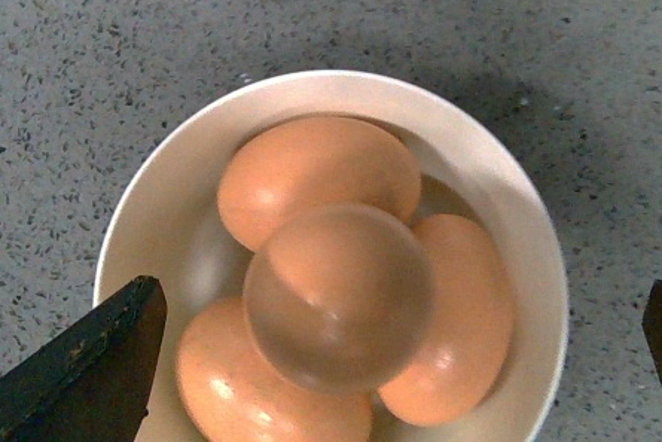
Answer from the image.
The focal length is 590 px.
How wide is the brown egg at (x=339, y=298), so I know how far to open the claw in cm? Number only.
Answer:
3.9
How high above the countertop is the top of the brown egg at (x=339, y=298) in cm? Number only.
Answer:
8.2
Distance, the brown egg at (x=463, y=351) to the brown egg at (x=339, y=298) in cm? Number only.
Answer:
5.3
